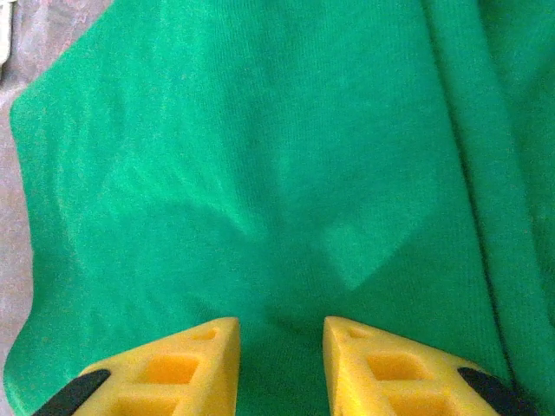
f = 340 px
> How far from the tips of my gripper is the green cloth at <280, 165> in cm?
approx 4.8 cm
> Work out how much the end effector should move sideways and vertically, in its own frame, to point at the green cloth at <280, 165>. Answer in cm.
left: 0.1 cm and up: 3.9 cm
